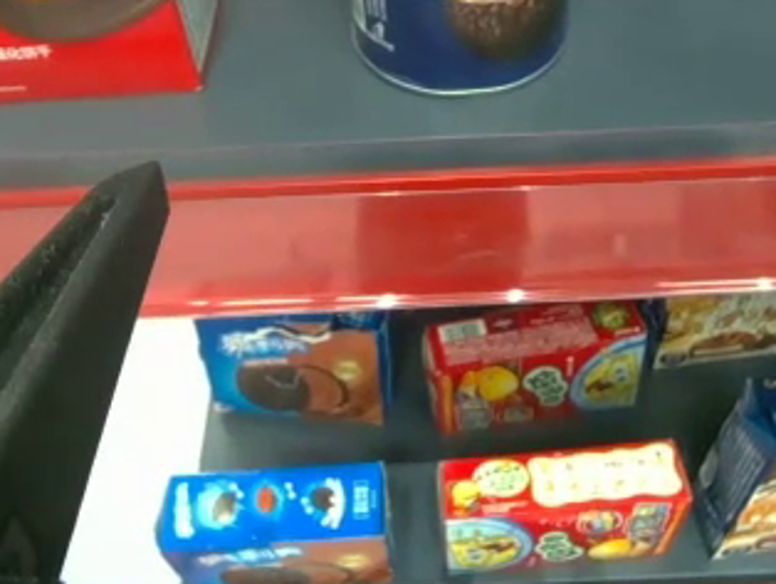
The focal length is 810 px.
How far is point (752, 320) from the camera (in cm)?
56.3
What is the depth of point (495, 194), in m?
0.214
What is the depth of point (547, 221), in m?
0.218
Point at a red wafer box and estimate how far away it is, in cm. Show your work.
Position in the image: (544, 508)
Endpoints: (444, 518), (690, 495)
Span in the image = √((690 − 444)² + (518 − 495)²) = 247 px
Real span ≈ 14.4 cm
Depth = focal length × real span / span in the image = 810 × 14.4 / 247 = 47.2 cm
